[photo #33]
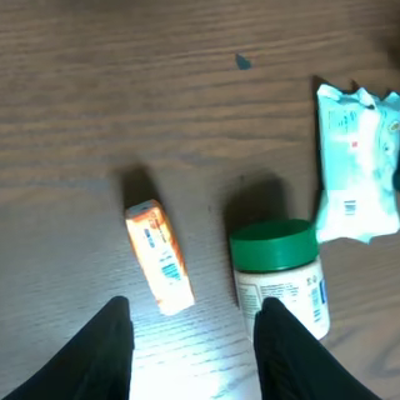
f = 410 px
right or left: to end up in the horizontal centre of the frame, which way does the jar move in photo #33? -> left
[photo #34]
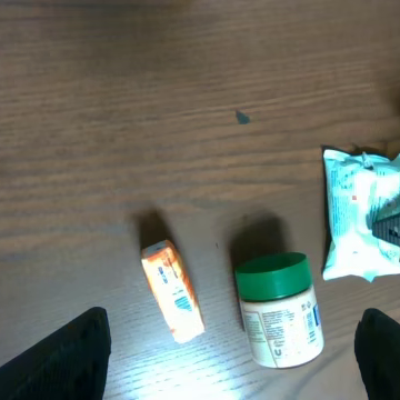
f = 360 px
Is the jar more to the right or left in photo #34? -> right
